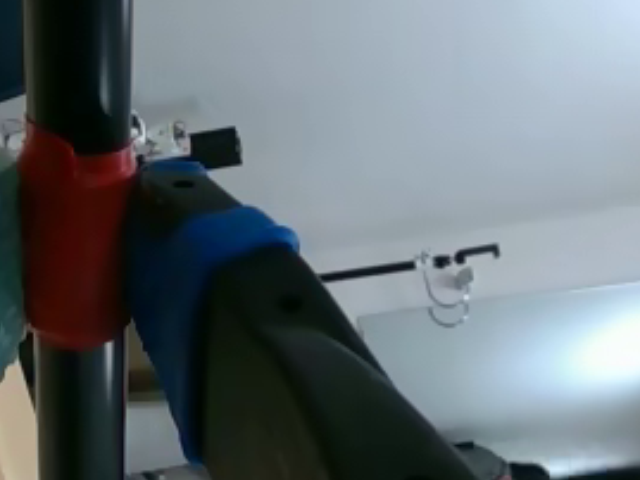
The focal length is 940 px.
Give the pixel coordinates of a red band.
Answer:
(72, 234)

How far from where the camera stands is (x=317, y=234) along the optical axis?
2488 mm

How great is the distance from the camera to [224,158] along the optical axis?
1911 millimetres

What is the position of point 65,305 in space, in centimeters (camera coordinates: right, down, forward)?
(-3.3, 0.9, 11.8)

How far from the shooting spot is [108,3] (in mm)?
103

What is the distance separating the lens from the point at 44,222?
0.11 meters

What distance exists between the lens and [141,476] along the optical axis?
257.0cm

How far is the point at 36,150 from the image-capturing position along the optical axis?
0.11 metres

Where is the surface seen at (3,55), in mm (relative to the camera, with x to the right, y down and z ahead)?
(-233, -136, 657)

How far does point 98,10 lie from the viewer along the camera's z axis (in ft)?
0.34

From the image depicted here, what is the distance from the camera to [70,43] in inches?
4.08
